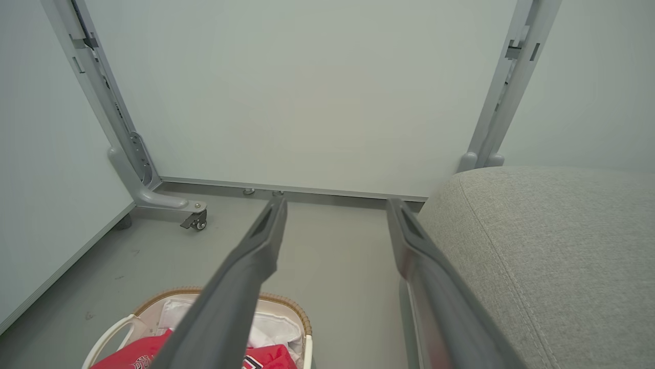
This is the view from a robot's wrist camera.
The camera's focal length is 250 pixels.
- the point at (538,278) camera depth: 0.235 m
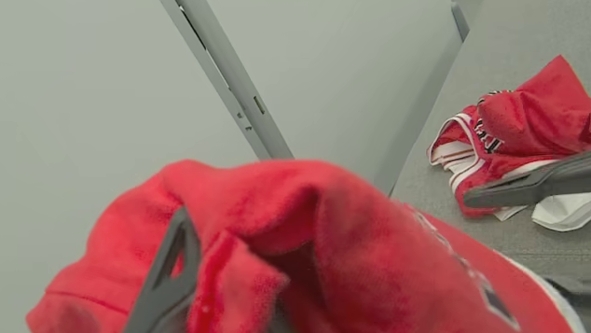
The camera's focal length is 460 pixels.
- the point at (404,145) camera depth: 1.211 m
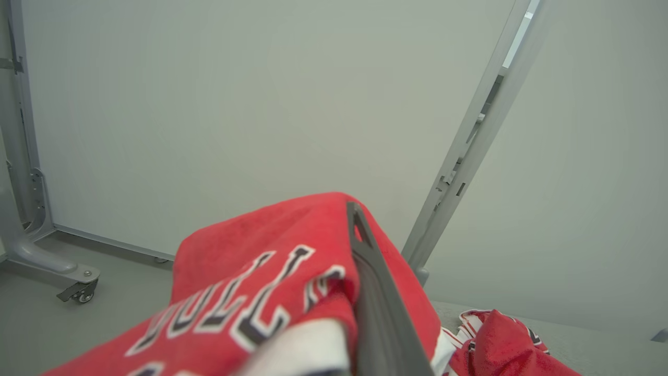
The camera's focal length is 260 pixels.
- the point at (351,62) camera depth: 0.511 m
